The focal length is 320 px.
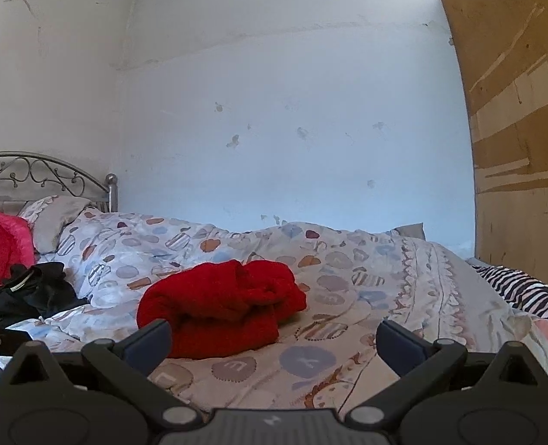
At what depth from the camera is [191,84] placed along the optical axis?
187.5cm

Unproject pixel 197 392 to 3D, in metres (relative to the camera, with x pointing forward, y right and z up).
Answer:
(0.297, -0.082, -0.178)

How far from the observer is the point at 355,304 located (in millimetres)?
551

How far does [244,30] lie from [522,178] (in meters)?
1.758

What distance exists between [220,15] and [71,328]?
2.105 m

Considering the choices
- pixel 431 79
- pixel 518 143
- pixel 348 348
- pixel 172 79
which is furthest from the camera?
pixel 172 79

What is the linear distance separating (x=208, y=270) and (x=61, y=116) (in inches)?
71.60

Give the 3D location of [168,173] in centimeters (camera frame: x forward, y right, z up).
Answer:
(192.4, -66.3, 31.7)

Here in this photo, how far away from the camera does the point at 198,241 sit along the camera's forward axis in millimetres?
908

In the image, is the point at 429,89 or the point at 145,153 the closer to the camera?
the point at 429,89

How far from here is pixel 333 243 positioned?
34.61 inches

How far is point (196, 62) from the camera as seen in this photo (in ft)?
6.124

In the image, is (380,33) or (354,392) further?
(380,33)

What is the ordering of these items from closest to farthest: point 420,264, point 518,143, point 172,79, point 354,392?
point 354,392, point 420,264, point 518,143, point 172,79

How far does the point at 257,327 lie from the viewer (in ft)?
1.297

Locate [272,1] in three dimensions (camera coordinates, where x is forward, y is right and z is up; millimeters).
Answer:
(1734, -10, 1456)

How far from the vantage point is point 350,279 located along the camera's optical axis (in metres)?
0.688

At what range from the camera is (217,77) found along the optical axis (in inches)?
72.14

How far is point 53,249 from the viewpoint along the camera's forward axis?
860mm

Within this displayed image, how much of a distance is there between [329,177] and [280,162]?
28.0cm

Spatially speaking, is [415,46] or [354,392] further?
[415,46]

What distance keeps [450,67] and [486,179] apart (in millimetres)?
705

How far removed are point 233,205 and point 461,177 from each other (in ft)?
4.208
